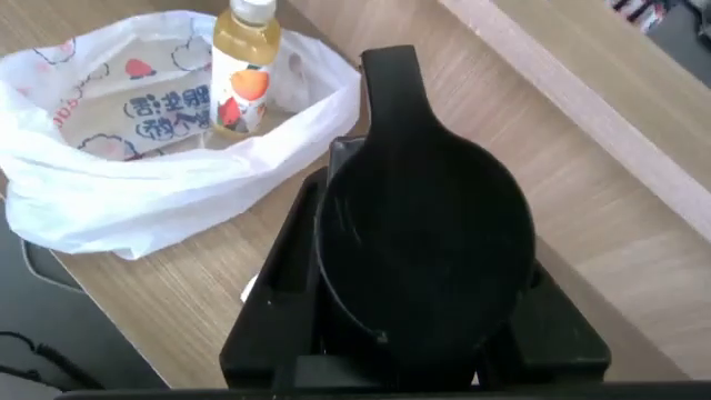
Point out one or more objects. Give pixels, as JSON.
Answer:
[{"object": "bag", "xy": [132, 177]}]

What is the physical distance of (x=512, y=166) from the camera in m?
0.433

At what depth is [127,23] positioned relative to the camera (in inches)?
15.08

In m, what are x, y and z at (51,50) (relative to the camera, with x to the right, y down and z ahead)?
(-0.281, -0.138, 0.330)

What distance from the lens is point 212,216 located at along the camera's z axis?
0.369 meters

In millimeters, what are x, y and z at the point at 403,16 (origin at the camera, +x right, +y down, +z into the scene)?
(57, -211, 413)

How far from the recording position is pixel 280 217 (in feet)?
1.321

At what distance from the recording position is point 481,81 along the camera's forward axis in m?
0.400

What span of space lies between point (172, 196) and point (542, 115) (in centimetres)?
38.3

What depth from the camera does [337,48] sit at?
500 mm

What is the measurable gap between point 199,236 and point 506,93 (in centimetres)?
35.9

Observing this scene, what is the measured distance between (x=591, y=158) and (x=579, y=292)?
0.653 ft

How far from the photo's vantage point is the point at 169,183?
1.042 feet

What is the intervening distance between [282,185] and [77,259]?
8.11 inches

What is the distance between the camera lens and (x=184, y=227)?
13.91 inches
